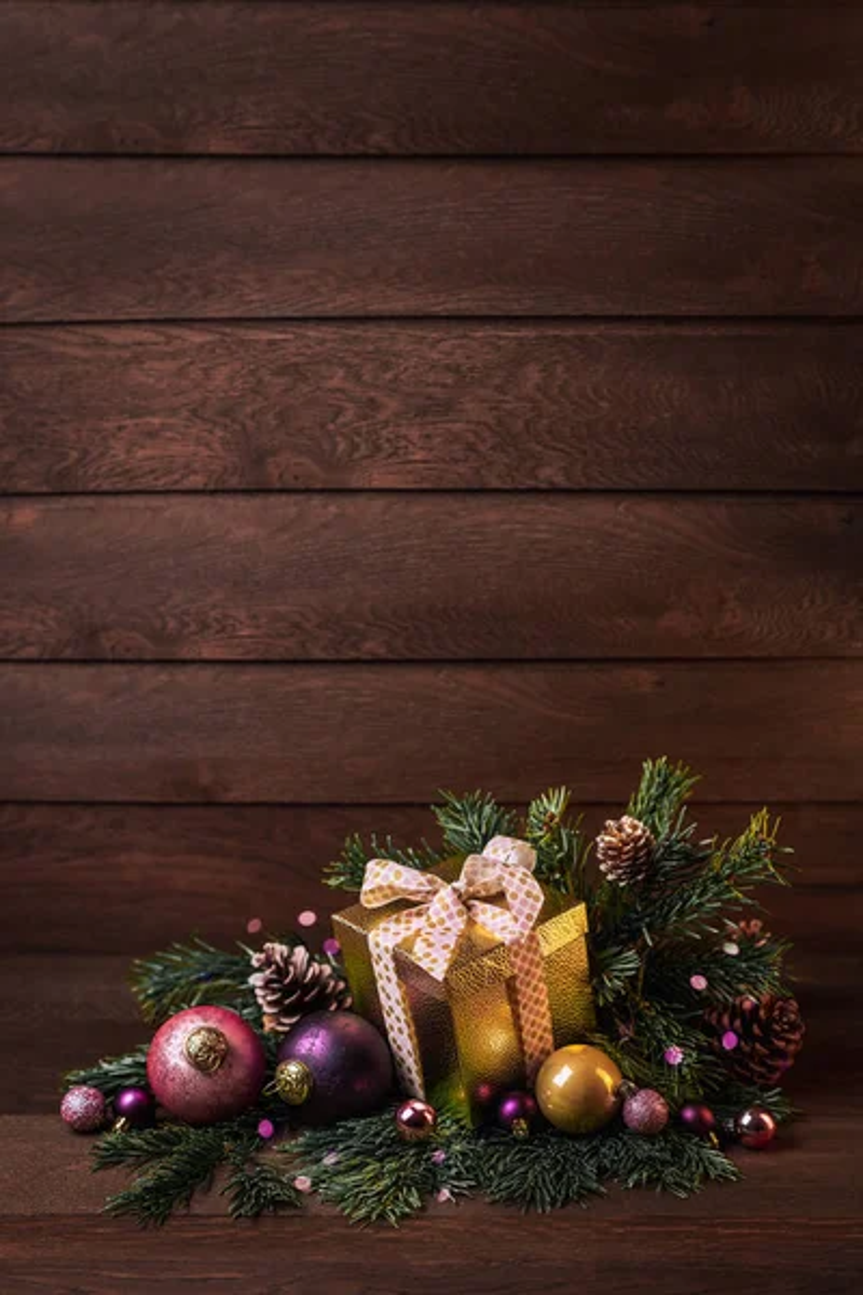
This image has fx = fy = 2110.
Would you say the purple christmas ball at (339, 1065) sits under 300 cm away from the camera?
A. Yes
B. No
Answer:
A. Yes
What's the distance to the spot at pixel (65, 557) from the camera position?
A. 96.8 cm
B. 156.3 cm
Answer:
B. 156.3 cm
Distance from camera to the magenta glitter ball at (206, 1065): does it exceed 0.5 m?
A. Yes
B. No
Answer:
A. Yes
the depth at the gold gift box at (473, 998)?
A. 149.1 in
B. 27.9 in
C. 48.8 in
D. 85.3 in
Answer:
C. 48.8 in
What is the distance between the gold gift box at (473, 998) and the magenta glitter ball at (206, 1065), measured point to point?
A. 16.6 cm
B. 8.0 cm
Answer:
A. 16.6 cm
